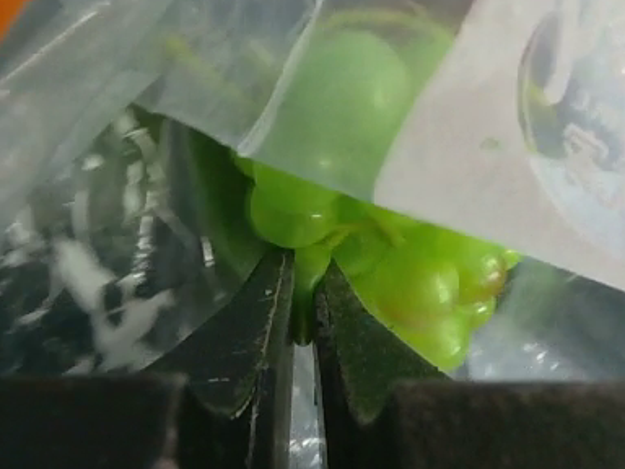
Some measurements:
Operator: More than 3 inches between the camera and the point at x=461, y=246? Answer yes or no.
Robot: Yes
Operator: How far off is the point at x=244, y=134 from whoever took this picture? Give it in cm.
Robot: Estimated at 14.1 centimeters.
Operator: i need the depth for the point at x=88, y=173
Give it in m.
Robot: Around 0.120 meters.
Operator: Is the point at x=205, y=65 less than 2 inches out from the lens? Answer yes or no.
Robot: No
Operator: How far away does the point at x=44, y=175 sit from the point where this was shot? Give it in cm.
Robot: Roughly 11.3 centimeters.
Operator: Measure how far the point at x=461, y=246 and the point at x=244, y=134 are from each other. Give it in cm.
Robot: approx 5.6 centimeters
